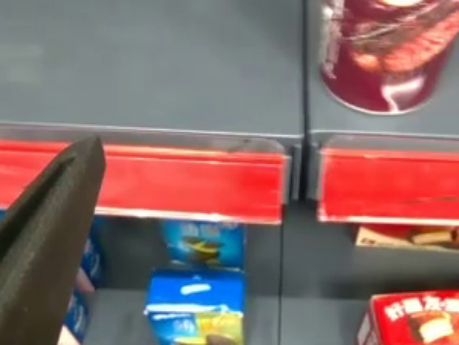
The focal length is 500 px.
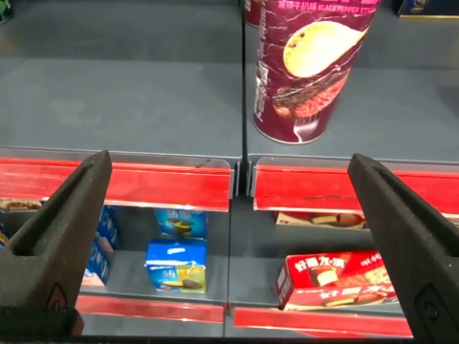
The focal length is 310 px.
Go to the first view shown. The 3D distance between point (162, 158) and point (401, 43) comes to 5 inches.
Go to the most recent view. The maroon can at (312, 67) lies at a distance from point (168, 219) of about 17 inches.
